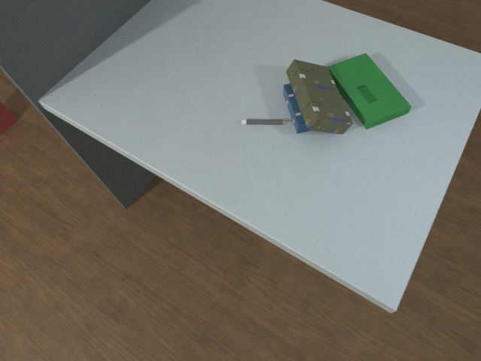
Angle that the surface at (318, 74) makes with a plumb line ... 63 deg
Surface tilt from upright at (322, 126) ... 0 deg
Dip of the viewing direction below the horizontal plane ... 62 deg
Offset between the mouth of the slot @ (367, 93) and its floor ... 8 mm
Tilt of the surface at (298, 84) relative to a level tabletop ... 63 deg
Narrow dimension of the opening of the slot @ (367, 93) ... 20 mm
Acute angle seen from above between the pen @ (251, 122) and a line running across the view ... 3 deg
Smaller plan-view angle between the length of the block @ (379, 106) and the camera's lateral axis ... 68 deg
